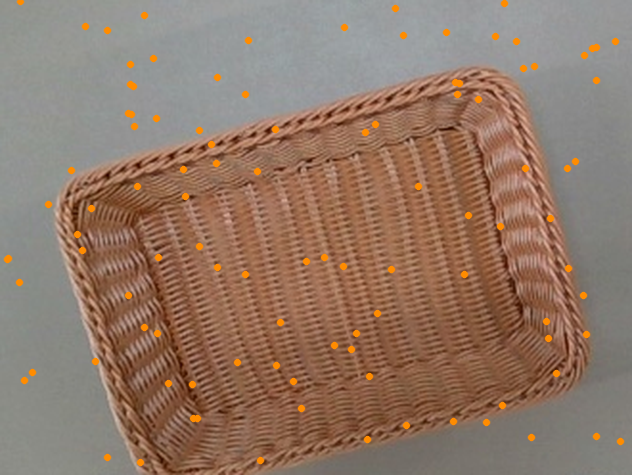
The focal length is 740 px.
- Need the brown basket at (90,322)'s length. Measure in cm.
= 34.1
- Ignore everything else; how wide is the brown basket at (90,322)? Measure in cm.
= 24.0
